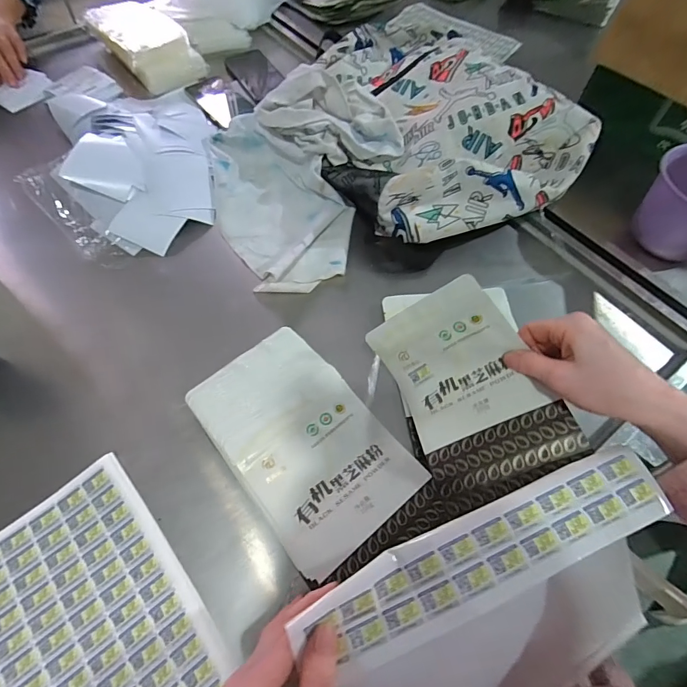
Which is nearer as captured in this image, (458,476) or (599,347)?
(599,347)

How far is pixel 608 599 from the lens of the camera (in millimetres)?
364

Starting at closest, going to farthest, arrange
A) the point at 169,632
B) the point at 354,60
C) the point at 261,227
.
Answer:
1. the point at 169,632
2. the point at 261,227
3. the point at 354,60

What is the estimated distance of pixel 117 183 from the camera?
23.11 inches

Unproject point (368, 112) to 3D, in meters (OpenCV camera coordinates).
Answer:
(0.038, -0.351, 0.622)

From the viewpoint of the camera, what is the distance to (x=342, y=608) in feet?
0.93

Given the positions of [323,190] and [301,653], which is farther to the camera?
[323,190]

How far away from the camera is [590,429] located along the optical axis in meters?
0.47

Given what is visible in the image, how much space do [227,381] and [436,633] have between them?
294 mm

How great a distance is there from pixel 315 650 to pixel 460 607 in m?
0.10

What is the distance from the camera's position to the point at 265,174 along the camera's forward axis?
65.1cm

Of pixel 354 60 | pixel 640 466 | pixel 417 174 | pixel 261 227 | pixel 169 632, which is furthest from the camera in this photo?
pixel 354 60

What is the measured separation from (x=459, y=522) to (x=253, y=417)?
217 mm

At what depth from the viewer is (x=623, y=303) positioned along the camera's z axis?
0.53 metres

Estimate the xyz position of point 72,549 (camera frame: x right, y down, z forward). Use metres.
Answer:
(-0.259, 0.197, 0.391)

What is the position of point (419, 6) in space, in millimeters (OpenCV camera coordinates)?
(176, -780, 946)

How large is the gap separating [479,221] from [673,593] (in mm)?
983

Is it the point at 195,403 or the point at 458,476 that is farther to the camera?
the point at 195,403

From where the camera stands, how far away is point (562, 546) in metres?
0.30

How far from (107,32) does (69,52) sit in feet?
0.67

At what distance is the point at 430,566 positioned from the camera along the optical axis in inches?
11.72

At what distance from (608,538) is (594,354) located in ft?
0.45

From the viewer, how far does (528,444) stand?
0.36m
